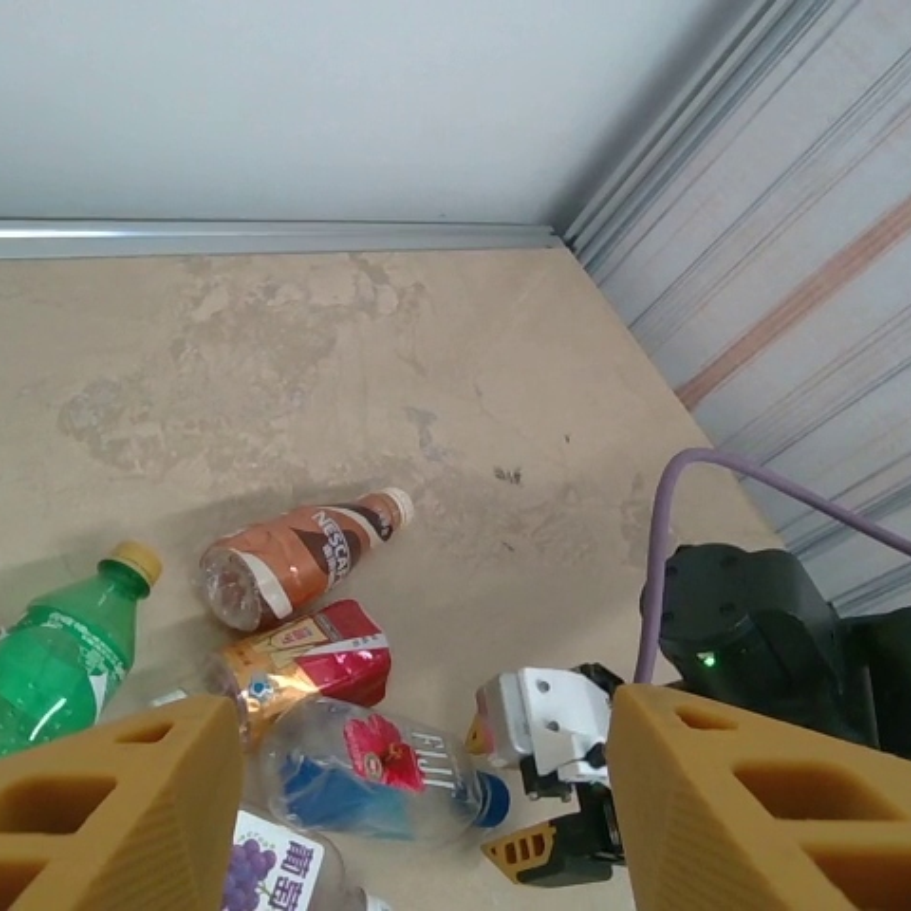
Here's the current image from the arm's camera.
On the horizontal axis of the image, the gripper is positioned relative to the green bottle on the right.
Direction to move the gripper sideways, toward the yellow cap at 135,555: left.
